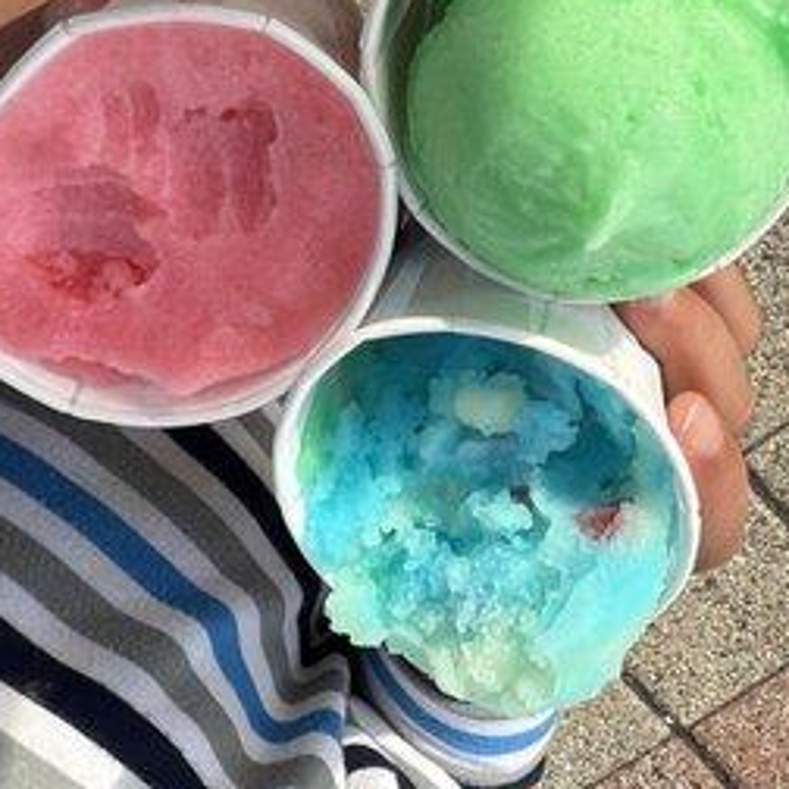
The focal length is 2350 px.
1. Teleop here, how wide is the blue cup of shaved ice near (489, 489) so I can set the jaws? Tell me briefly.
The blue cup of shaved ice near (489, 489): about 8.4 centimeters.
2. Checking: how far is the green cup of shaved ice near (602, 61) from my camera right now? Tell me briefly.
Close to 39.2 centimeters.
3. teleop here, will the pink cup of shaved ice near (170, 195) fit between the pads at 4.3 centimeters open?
no
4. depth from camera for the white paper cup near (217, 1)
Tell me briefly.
42.2 centimeters from the camera.
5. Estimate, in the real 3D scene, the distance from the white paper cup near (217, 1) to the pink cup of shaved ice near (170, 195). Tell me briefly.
Approximately 3.6 centimeters.
